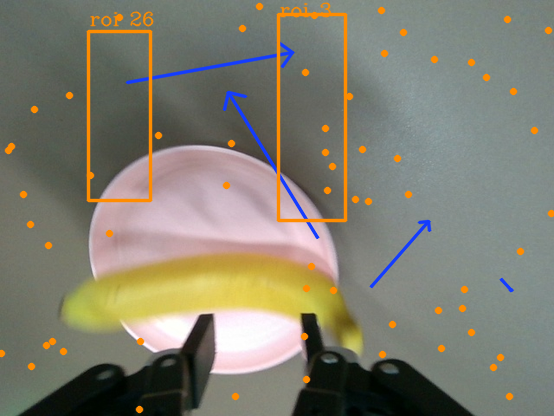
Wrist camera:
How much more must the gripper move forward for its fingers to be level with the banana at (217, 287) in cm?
roughly 4.6 centimetres
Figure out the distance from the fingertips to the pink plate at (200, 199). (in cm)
roughly 13.6 centimetres
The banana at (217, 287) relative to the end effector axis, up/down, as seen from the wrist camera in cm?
up by 0.6 centimetres
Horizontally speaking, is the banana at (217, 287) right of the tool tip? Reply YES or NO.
NO
